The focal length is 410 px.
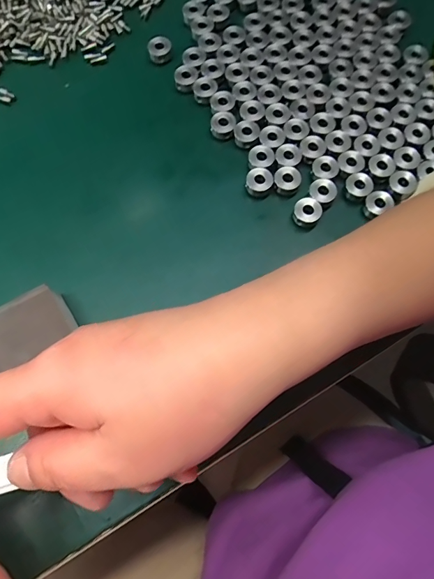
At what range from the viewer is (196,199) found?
31.2 centimetres

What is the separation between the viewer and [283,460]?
1.385 ft

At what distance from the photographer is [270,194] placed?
31.4 centimetres

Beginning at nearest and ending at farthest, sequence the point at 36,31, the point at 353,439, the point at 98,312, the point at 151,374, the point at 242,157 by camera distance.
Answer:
the point at 151,374 < the point at 98,312 < the point at 242,157 < the point at 36,31 < the point at 353,439

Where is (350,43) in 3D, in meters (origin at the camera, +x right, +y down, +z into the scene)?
(0.112, -0.207, 0.347)

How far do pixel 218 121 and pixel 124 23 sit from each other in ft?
0.455

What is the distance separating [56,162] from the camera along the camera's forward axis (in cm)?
32.0

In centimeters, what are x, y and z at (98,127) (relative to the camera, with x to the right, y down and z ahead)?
(-9.5, -12.9, 32.9)

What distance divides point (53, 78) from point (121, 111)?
72 millimetres

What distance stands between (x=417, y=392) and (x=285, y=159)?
0.388 metres

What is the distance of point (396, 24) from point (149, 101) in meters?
0.225

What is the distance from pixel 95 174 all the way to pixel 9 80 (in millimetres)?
124

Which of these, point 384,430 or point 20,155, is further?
point 384,430

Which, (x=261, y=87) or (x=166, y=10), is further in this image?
(x=166, y=10)

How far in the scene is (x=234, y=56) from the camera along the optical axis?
342 millimetres

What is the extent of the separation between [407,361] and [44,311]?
0.354 m

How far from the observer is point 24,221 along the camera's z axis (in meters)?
0.303

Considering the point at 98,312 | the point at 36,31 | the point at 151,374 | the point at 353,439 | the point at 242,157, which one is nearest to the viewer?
the point at 151,374

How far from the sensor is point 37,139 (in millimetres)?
327

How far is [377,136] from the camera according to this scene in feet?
1.038

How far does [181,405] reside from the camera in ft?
0.443

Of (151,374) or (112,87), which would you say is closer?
(151,374)

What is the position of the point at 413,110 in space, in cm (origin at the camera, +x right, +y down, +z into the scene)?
(15.4, -14.0, 32.3)
